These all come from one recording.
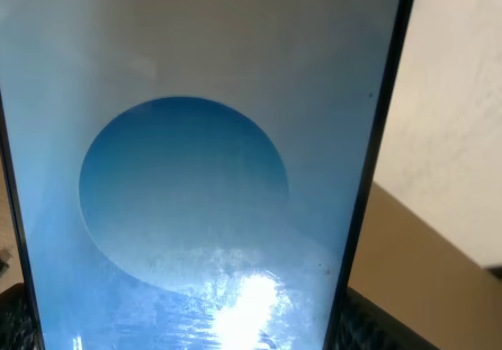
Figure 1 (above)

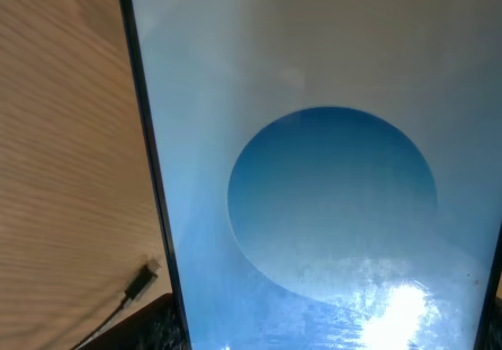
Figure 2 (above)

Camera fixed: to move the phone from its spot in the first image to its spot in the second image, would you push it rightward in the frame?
yes
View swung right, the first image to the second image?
no
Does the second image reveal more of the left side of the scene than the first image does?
yes
